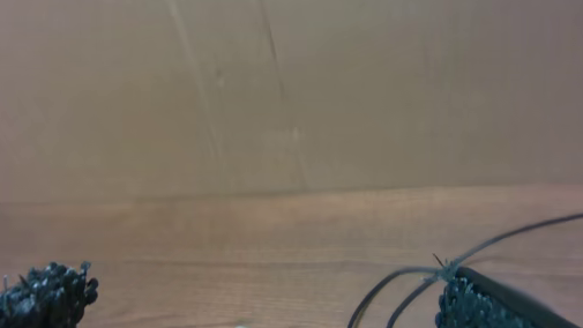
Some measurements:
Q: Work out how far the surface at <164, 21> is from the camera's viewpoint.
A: About 555 mm
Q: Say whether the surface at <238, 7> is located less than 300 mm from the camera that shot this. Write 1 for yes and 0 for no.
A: 0
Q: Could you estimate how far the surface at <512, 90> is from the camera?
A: About 506 mm
